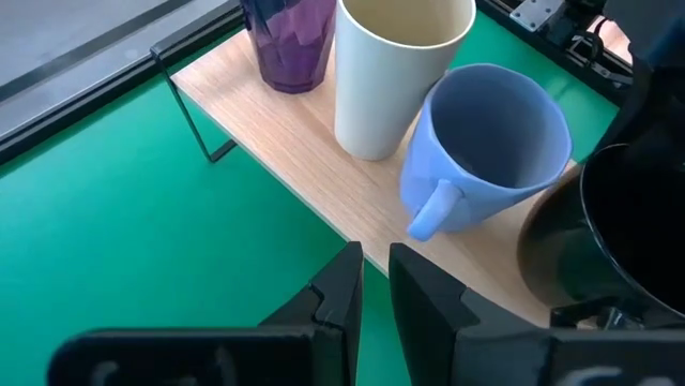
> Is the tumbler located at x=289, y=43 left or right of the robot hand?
left
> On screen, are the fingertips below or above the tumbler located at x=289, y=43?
below
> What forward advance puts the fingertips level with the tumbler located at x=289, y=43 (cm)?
about 19.1 centimetres
